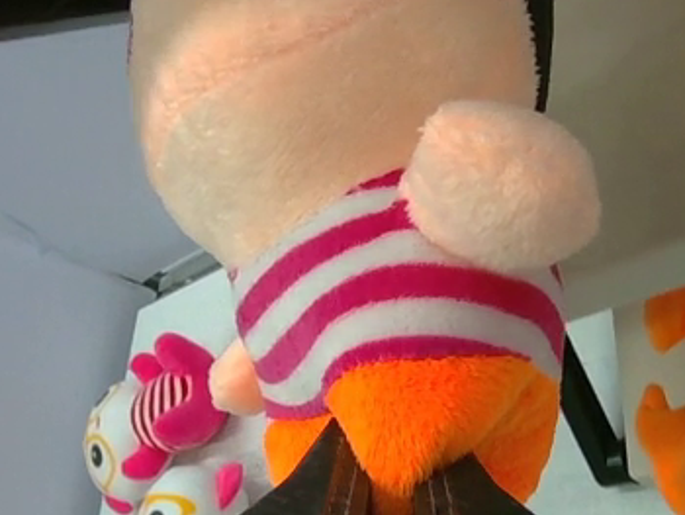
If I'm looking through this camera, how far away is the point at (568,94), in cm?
24.9 centimetres
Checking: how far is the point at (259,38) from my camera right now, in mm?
132 millimetres
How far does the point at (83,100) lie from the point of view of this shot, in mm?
708 millimetres
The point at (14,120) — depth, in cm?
74.2 centimetres
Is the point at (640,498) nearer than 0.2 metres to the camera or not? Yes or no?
no
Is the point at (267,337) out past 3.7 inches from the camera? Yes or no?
yes
